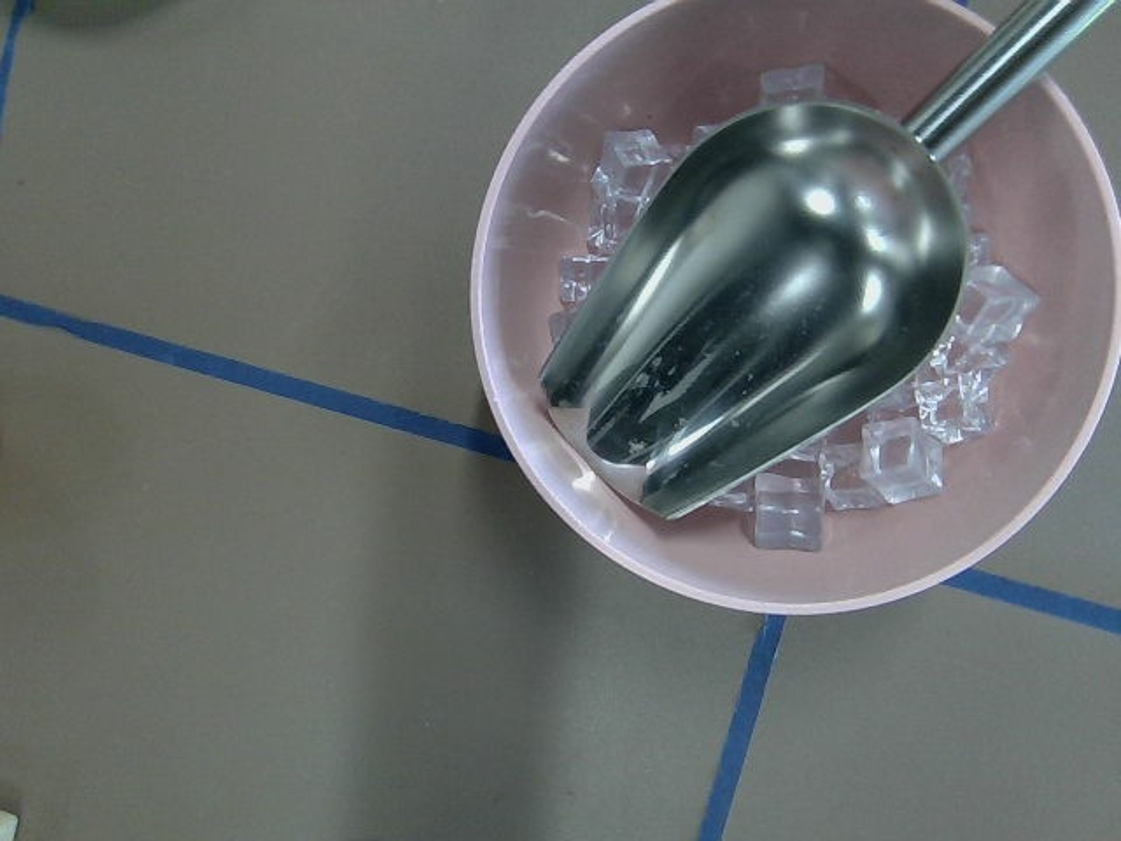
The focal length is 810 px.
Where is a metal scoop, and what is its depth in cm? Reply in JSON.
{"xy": [783, 284], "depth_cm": 25.4}
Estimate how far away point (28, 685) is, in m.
0.377
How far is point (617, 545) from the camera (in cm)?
25.9
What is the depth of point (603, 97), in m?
0.278
